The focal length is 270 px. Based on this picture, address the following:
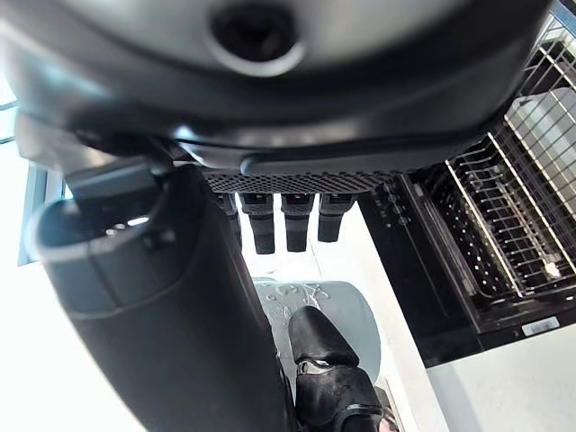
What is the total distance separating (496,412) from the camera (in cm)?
33.7

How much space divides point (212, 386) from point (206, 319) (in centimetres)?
2.0

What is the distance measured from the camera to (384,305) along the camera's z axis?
36.6 centimetres

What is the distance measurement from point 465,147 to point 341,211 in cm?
8.3

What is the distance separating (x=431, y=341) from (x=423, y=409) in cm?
9.4

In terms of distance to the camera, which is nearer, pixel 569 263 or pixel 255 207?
pixel 255 207

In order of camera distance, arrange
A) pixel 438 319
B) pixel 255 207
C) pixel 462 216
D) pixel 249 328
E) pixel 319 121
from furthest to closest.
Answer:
pixel 462 216
pixel 438 319
pixel 255 207
pixel 249 328
pixel 319 121

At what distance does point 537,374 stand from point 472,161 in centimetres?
37.7

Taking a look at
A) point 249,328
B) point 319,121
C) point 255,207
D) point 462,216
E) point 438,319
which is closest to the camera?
point 319,121

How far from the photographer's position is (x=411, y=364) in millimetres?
336

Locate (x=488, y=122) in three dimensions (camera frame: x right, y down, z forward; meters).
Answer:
(0.043, -0.022, 0.058)

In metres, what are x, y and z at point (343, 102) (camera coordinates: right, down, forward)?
(0.011, -0.023, 0.051)

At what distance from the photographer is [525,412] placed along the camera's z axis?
33.5 centimetres

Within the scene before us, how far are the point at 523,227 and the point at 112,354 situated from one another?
0.618 m

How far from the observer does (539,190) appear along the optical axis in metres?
0.491

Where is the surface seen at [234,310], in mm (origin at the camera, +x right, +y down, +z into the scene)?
(-13, 22, 69)

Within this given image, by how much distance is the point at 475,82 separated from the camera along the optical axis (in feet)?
0.164

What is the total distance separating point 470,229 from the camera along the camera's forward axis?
0.486 meters

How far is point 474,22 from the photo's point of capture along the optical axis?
0.042 metres

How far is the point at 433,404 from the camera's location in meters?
0.317

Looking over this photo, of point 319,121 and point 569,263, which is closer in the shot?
point 319,121

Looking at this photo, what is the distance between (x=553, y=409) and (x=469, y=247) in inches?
9.44

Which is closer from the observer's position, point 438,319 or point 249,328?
point 249,328
